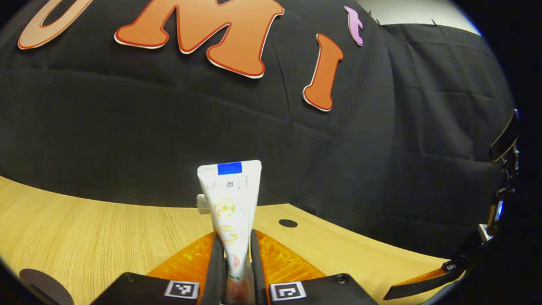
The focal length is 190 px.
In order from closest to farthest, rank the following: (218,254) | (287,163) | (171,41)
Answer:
(218,254)
(171,41)
(287,163)

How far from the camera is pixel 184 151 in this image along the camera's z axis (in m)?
0.41

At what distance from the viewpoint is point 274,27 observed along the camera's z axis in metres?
0.45

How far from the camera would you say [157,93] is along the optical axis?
1.088 feet

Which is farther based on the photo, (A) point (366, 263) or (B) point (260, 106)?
(B) point (260, 106)

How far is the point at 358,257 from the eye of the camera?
340 mm

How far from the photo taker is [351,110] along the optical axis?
0.82m

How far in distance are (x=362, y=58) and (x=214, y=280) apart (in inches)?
43.69

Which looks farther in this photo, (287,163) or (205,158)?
(287,163)

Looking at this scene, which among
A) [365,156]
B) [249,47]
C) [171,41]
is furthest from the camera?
[365,156]

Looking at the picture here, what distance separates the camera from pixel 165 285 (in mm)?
51

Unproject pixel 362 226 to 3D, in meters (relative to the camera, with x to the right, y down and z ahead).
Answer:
(0.601, 0.524, 1.001)

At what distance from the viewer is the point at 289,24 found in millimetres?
480

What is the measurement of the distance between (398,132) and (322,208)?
747 millimetres

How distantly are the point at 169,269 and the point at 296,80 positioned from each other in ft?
2.00

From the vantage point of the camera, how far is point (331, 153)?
800 mm

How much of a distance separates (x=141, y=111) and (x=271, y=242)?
0.39 m

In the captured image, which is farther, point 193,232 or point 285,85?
point 285,85

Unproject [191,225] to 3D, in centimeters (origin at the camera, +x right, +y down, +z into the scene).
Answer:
(-18.1, 19.7, 37.9)

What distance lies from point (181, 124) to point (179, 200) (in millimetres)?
231

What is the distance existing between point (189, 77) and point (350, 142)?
2.569 ft

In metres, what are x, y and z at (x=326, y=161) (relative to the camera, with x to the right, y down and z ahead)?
(0.246, 0.045, 0.794)

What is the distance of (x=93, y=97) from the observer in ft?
0.78
